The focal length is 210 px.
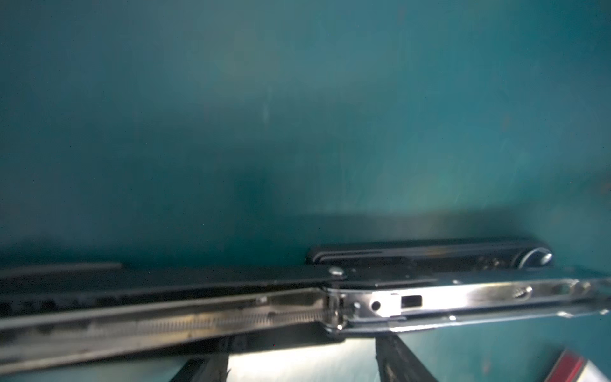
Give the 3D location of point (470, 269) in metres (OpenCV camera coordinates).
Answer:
(0.090, 0.034, 0.115)

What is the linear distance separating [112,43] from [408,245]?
0.15 metres

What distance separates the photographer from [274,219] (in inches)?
3.85

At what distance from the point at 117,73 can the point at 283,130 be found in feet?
0.21

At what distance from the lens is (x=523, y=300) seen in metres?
0.10

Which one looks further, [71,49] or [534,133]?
[534,133]

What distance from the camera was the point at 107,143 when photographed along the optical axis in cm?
8.1

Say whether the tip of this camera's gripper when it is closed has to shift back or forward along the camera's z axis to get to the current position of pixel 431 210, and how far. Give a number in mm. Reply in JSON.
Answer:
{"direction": "forward", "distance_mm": 20}

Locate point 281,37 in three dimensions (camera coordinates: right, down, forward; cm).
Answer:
(-0.9, -6.5, 9.0)

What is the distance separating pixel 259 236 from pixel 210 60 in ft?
0.23

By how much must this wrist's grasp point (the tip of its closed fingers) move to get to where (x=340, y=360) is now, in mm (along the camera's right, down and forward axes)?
(21, 27, 19)

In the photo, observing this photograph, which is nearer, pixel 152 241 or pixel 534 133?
pixel 152 241

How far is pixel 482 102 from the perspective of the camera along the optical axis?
11.3cm

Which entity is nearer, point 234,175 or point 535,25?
point 234,175

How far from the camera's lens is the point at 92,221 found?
83 mm

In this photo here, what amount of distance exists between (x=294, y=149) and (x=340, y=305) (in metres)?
0.06

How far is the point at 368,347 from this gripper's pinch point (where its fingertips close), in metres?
0.05

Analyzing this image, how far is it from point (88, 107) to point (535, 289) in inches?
8.01

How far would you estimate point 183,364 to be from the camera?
96 mm

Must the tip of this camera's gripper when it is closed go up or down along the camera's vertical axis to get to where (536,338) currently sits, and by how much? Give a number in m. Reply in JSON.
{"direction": "down", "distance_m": 0.034}

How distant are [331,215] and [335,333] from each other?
4.6 cm

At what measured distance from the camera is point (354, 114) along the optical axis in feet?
0.33

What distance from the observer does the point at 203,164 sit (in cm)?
8.9

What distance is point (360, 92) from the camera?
3.91 inches

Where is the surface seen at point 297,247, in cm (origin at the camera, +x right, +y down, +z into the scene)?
(-0.3, 2.1, 10.2)
